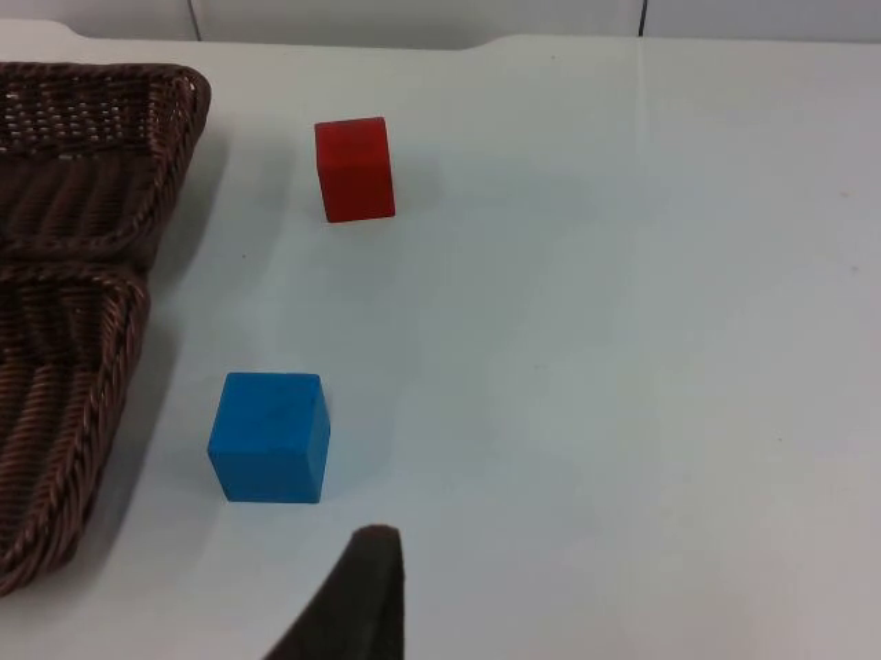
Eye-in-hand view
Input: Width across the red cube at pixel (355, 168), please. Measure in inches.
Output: Approx. 1.8 inches
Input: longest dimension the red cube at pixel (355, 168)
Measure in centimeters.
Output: Approx. 6.7 centimeters
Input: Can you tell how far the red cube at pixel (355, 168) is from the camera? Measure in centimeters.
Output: Approx. 55.0 centimeters
